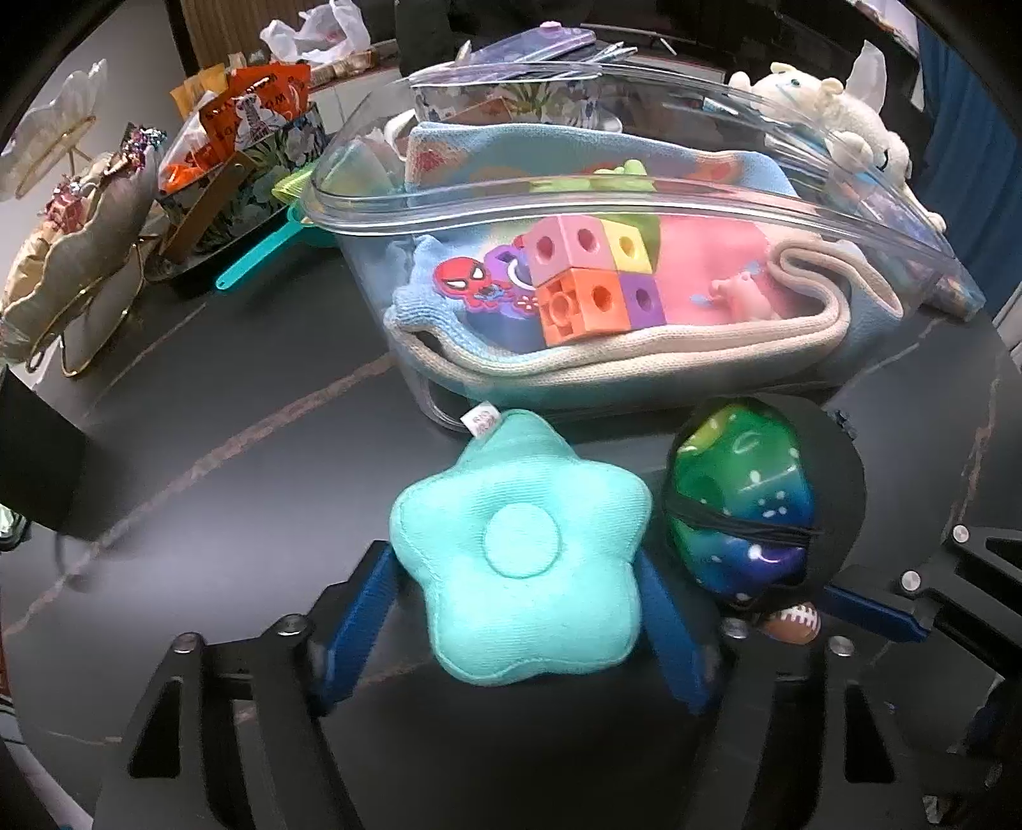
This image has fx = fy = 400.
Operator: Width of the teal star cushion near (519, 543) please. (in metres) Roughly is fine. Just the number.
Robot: 0.06
